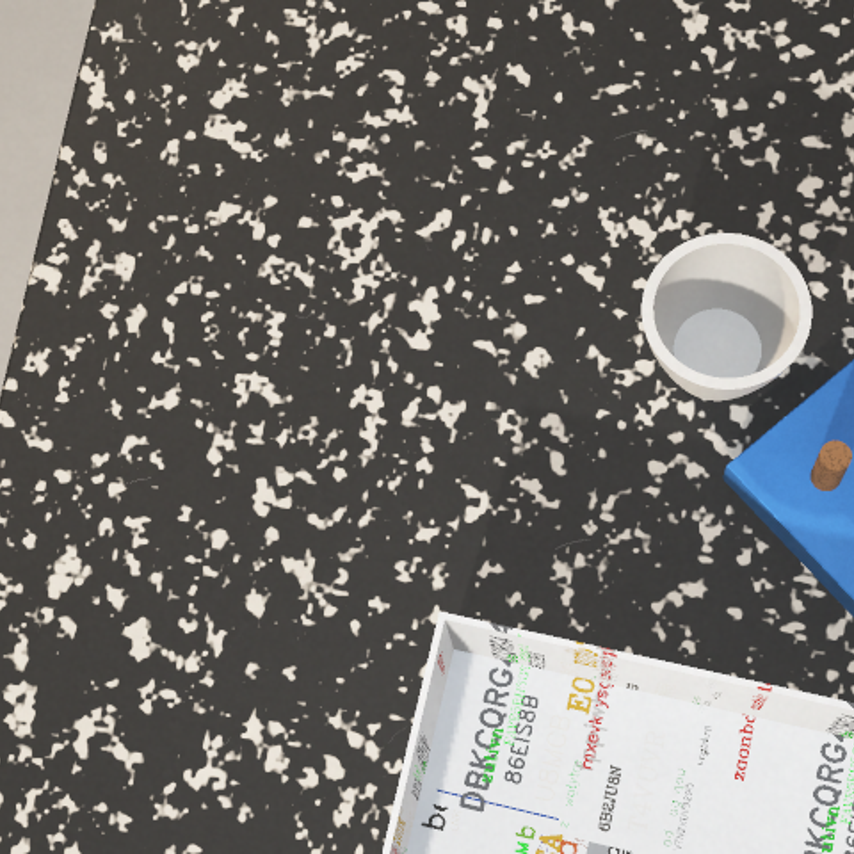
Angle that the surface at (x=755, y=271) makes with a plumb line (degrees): 12°
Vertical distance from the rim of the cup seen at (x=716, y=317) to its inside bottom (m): 0.04 metres
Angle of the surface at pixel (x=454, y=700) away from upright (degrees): 89°
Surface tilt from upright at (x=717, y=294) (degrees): 16°
